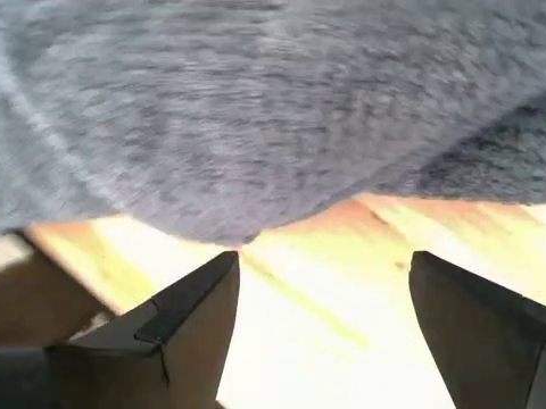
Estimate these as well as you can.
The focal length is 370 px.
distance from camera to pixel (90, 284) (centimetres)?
I'd estimate 27.7 centimetres.
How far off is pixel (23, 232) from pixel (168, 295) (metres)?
Estimated: 0.277 metres.
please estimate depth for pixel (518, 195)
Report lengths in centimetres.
The camera is 13.8 centimetres from pixel (518, 195).
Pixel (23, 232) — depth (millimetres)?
Roughly 292 millimetres.
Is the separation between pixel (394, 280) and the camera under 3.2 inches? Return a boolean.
False
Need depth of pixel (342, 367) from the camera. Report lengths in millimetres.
That's 205 millimetres.
